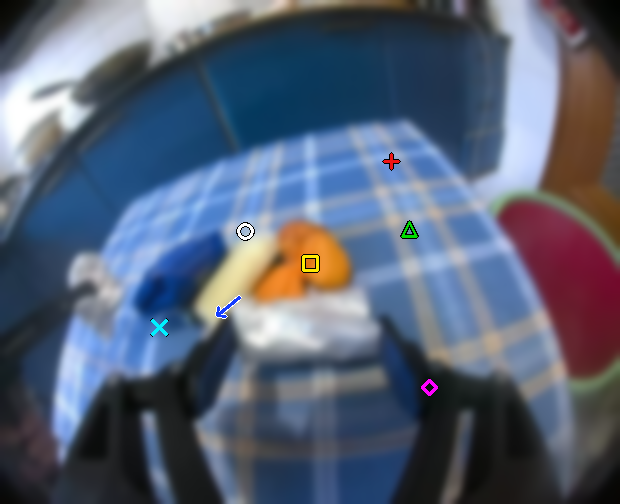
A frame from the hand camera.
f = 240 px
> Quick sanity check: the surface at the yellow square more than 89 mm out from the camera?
yes
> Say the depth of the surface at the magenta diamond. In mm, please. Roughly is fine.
65
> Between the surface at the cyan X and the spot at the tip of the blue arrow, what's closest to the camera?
spot at the tip of the blue arrow
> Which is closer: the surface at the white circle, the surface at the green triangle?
surface at the green triangle
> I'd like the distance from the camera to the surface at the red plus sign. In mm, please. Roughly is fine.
241
